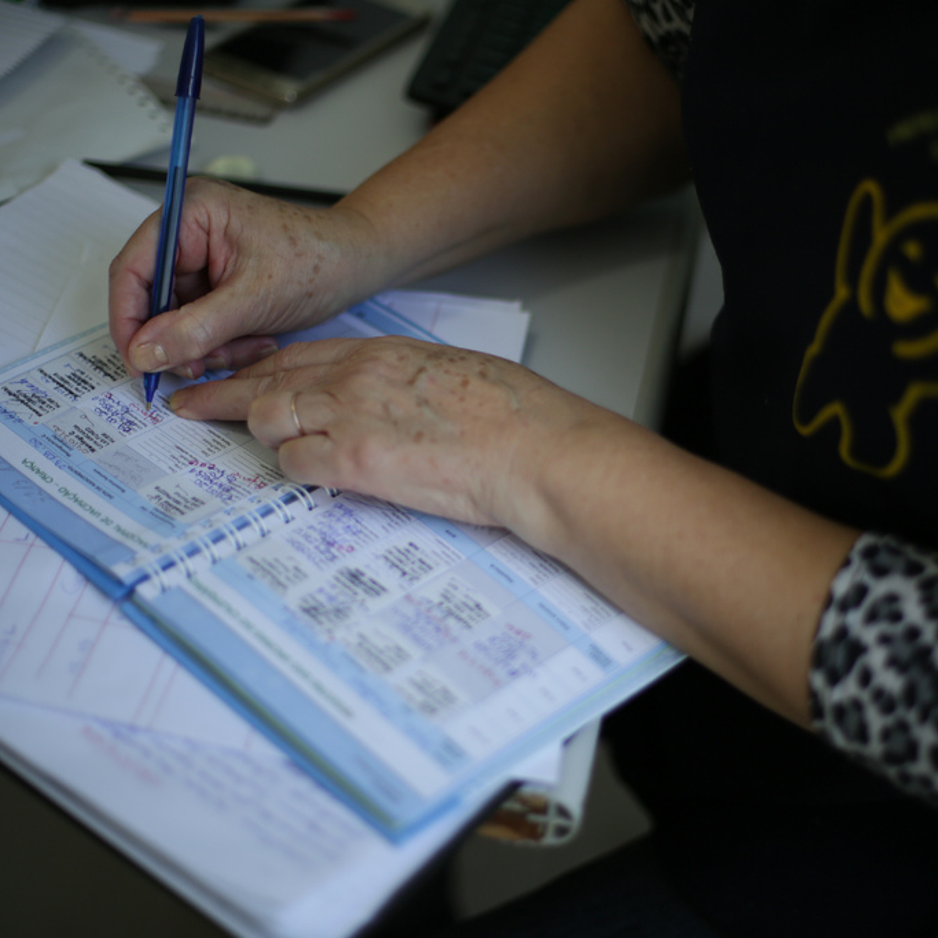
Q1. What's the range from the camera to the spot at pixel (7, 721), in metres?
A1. 0.364 metres

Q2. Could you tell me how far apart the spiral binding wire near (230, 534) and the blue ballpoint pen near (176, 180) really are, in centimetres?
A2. 14.6 centimetres

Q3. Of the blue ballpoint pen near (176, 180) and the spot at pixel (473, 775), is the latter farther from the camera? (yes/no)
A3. no

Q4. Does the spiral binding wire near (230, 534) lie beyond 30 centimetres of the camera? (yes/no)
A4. yes

